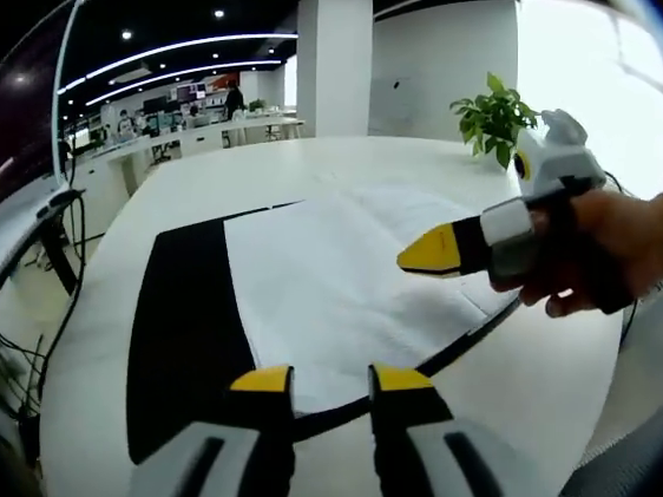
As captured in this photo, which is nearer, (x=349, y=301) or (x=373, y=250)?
(x=349, y=301)

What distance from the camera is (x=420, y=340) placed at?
0.553ft

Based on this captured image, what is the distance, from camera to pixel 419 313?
19.0 centimetres

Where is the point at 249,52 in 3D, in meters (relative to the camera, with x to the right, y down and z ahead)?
(-2.092, -5.025, 4.633)

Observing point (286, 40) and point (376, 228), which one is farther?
point (286, 40)

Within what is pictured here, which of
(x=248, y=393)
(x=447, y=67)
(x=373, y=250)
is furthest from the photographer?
(x=447, y=67)

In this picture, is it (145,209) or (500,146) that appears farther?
(500,146)

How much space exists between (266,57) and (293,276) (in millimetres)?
7142

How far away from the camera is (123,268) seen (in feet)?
0.785

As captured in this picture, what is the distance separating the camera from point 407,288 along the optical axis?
21.4 cm

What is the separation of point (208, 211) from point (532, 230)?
1.360 feet

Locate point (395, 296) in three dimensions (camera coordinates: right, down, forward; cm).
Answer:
(5.5, 4.2, 20.7)

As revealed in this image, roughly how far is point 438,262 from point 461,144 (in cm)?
150.3

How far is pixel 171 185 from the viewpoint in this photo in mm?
510

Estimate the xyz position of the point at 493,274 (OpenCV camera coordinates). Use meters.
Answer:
(0.114, 0.018, 0.148)

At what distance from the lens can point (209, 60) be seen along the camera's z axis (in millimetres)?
4361

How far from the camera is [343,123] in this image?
2.704 m

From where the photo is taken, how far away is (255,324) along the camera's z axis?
0.611 ft

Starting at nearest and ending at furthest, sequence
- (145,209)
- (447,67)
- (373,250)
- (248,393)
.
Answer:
(248,393) < (373,250) < (145,209) < (447,67)

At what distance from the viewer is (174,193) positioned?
0.463m

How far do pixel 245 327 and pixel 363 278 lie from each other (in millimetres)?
114

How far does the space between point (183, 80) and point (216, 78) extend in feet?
2.991

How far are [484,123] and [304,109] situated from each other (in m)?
2.470
